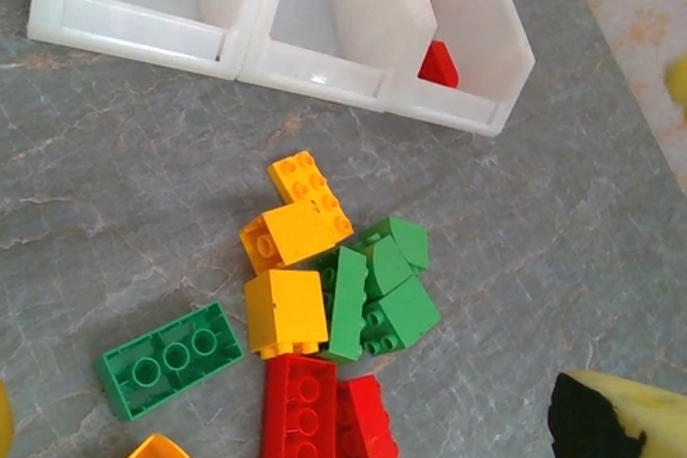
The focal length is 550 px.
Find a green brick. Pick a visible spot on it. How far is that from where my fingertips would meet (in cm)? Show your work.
Where the fingertips would meet: at (276, 401), depth ≈ 9.4 cm
Green brick: at (173, 359), depth ≈ 26.7 cm
Ahead = object depth - fingertip depth = 26.7 - 9.4 = 17.3 cm
Right of the fingertips ≈ -4.8 cm
Down from the fingertips ≈ 4.4 cm
Distance = √(ahead² + right² + down²) = √(17.3² + (-4.8)² + 4.4²) = 18.5 cm
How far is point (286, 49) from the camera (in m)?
0.35
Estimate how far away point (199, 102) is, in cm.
35.3
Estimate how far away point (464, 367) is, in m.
0.38
